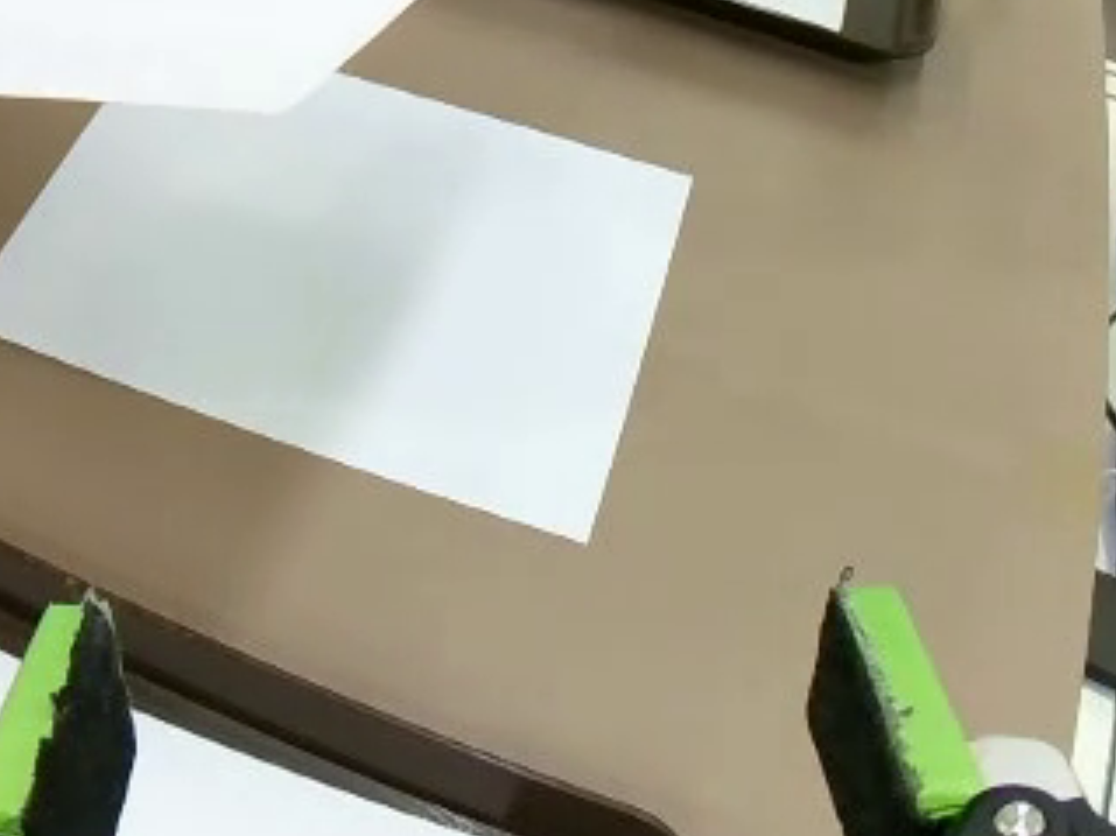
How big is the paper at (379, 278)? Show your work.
Physical span ≈ 29.2 cm
Opposite edges: (54, 176), (638, 360)
Span in pixels = √((638 − 54)² + (360 − 176)²) = 612 px
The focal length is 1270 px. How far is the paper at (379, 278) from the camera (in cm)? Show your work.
Distance = focal length × physical span / span in pixels = 1270 × 29.2 / 612 = 60.6 cm
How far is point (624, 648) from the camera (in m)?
0.477
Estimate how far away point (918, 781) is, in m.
0.102
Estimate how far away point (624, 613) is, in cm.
48.6
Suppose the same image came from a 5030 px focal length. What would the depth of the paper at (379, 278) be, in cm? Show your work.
Distance = focal length × physical span / span in pixels = 5030 × 29.2 / 612 = 240.0 cm
